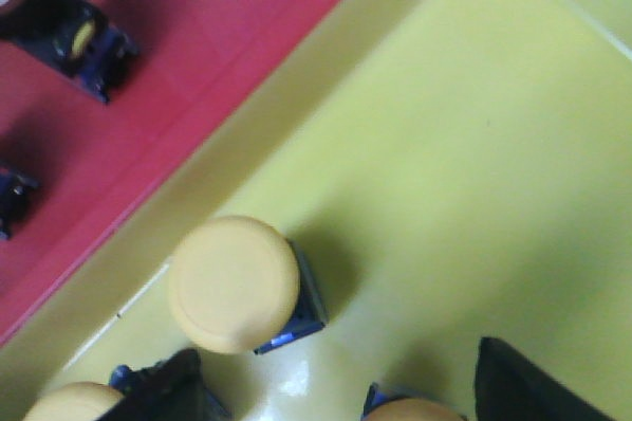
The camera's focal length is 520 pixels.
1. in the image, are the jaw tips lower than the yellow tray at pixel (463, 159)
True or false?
True
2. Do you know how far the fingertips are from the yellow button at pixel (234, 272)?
4.9 cm
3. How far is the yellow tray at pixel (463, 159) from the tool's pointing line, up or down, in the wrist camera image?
Up by 2.6 cm
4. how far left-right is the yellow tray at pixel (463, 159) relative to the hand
Right by 5.0 cm
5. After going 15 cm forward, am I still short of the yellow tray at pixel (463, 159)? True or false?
False
